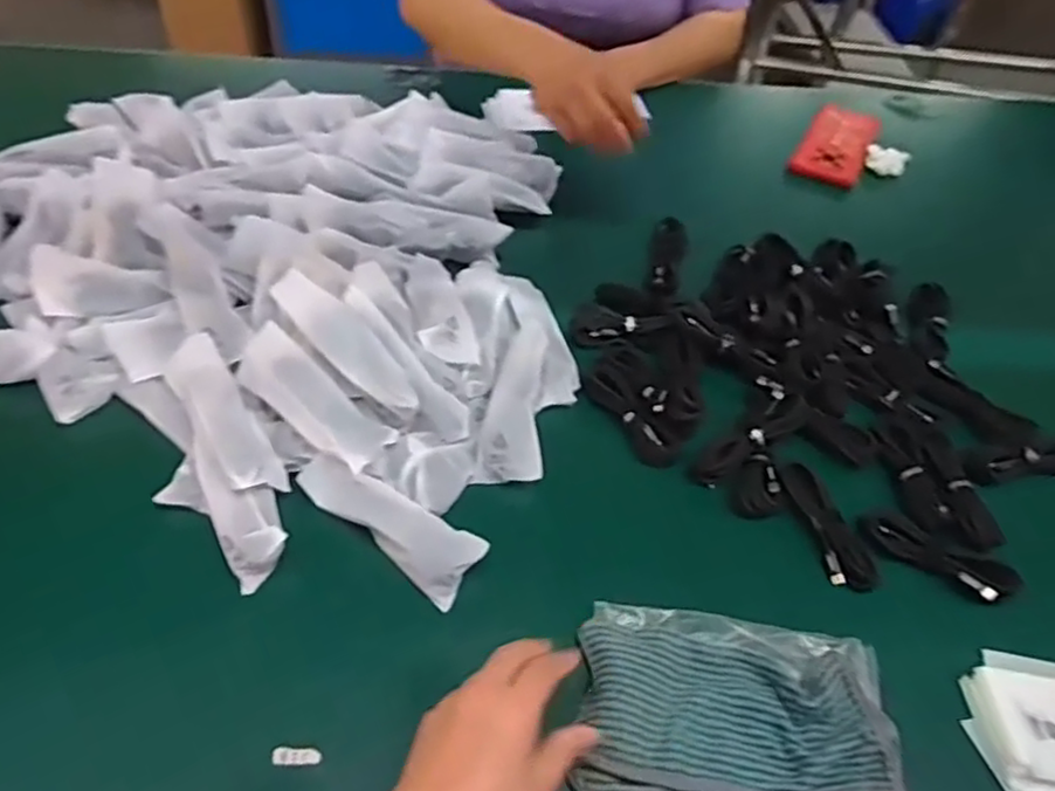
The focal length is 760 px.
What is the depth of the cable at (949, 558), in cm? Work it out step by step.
Endpoints: (859, 517), (1016, 593)
Actual size ≈ 13.5 cm
Size in pixels = √((1016 − 859)² + (593 − 517)²) = 174 px
Depth = focal length × actual size ÷ size in pixels = 760 × 13.5 ÷ 174 = 59.0 cm
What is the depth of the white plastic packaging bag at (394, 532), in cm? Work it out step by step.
Endpoints: (301, 468), (462, 575)
Actual size ≈ 14.7 cm
Size in pixels = √((462 − 301)² + (575 − 468)²) = 193 px
Depth = focal length × actual size ÷ size in pixels = 760 × 14.7 ÷ 193 = 57.9 cm
